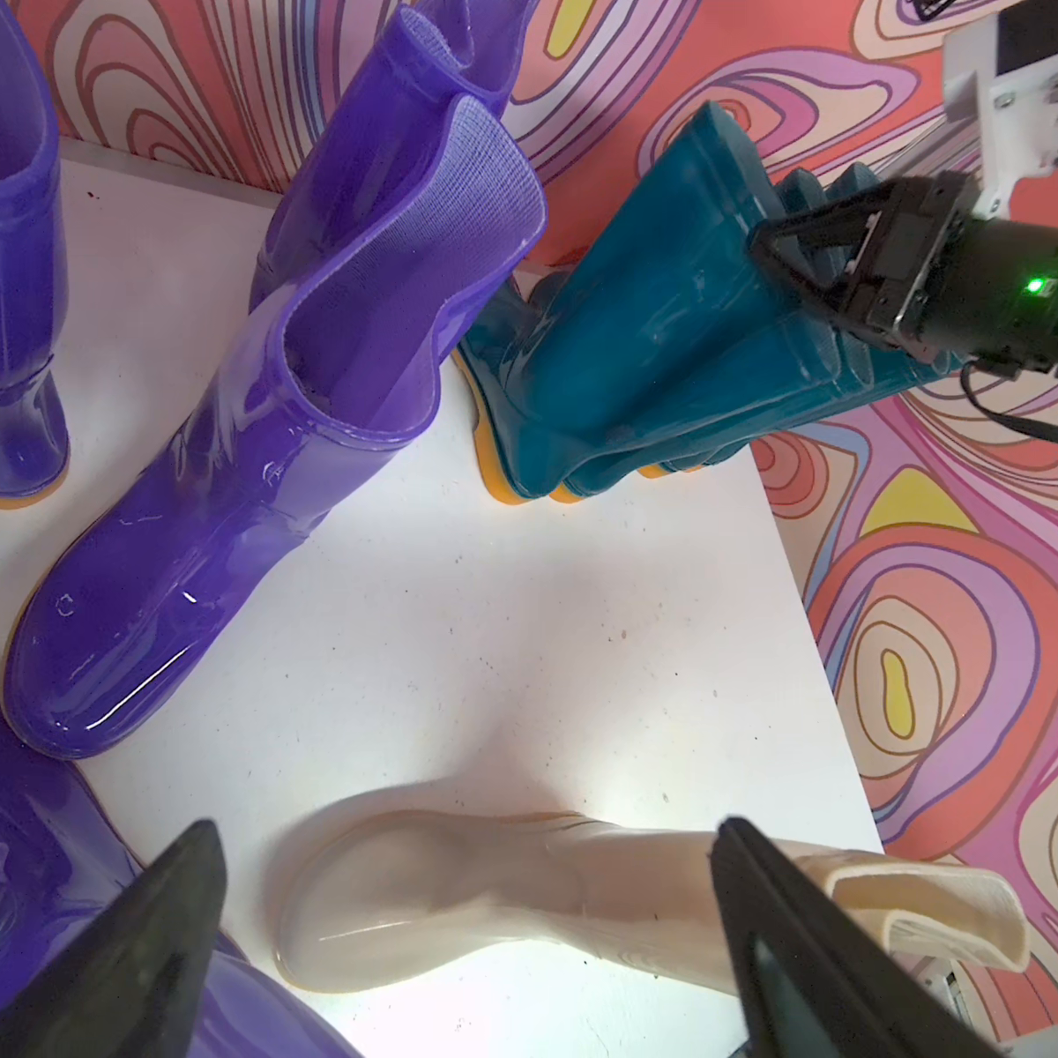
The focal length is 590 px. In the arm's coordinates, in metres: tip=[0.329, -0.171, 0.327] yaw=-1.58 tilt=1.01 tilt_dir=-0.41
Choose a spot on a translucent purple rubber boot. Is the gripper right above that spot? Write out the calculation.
Translucent purple rubber boot: at (408, 68)
Going straight down, the gripper lands at: (176, 821)
Error right in the image ≈ -0.001 m
Error up in the image ≈ 0.254 m
Image right, in the arm's axes = (cos(yaw), sin(yaw)) = (cos(-1.58), sin(-1.58)) = (-0.009, -1.000)
Image up, in the arm's axes = (-sin(yaw), cos(yaw)) = (1.000, -0.009)
Move = error right * image right + error up * image up = -0.001 * (-0.009, -1.000) + 0.254 * (1.000, -0.009) = (0.254, -0.001) m
Goal = tip + move = (0.329, -0.171) + (0.254, -0.001) = (0.583, -0.172) m
Distance to move = sqrt(0.254^2 + (-0.001)^2) = 0.254 m
Lined up (within 0.02 m)? 0.254 >= 0.02, so no
